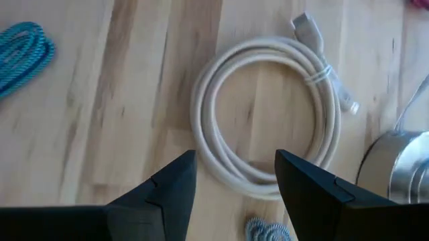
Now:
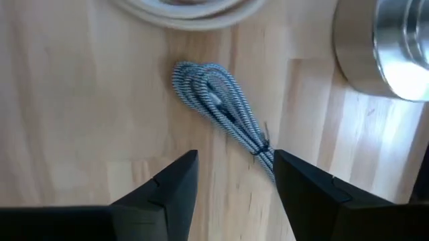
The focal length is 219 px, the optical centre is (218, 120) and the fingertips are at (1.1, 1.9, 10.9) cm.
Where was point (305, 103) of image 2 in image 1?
out of view
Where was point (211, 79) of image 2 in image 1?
[273, 235]
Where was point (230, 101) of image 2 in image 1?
out of view
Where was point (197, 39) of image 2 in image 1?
[263, 203]
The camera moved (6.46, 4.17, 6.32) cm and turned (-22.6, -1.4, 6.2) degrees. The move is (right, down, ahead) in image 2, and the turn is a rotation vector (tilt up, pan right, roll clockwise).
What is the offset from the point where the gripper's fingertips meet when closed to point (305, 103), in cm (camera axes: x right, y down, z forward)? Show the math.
Same point in image 1: out of view, so can't triangulate
Depth by eye ≈ 18.0 cm
Right of the camera = (x − centre x) × depth ÷ focal length = (305 − 218) × 18.0 ÷ 219 = 7.2 cm
Down from the camera = (y − centre y) × depth ÷ focal length = (103 − 120) × 18.0 ÷ 219 = -1.4 cm
From the fingertips = (right, down, depth) − fingertips = (7.2, -1.4, 18.0) − (1.1, 1.9, 10.9) = (6.1, -3.3, 7.1) cm
Would closing now pinch that exact spot? no
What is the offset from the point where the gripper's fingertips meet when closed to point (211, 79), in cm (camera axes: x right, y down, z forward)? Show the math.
Same point in image 1: (273, 235)
Lens distortion: small
Without the rotation = (273, 235) rotated by (22.6, 1.4, -6.2) degrees = (279, 134)
Shift in x = 279 − 211 = 68 px
Pixels from centre = 279 − 218 = 61 px
Depth = (focal length × move right − pixels from centre × move ahead) ÷ shift = (219 × 6.46 − 61 × 6.32) ÷ 68 = (1414.74 − 385.52) ÷ 68 = 1029.22 ÷ 68 = 15.1 cm
Right of the camera = (x − centre x) × depth ÷ focal length = (211 − 218) × 15.1 ÷ 219 = -0.5 cm
Down from the camera = (y − centre y) × depth ÷ focal length = (79 − 120) × 15.1 ÷ 219 = -2.8 cm
From the fingertips = (right, down, depth) − fingertips = (-0.5, -2.8, 15.1) − (1.1, 1.9, 10.9) = (-1.6, -4.7, 4.2) cm
Would closing now pinch that exact spot? no
